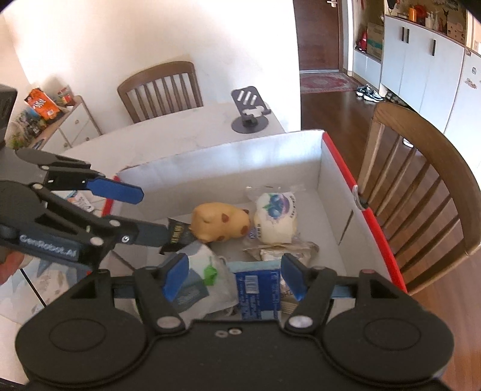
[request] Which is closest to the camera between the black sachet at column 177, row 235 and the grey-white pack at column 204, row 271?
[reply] The grey-white pack
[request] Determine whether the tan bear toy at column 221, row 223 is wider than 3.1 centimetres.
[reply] Yes
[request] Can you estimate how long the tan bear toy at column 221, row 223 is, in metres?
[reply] 0.073 metres
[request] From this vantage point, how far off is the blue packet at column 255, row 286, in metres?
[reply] 0.201 metres
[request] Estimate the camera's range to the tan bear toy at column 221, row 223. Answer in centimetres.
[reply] 25.4 centimetres
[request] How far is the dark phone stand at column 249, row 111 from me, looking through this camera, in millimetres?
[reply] 416 millimetres
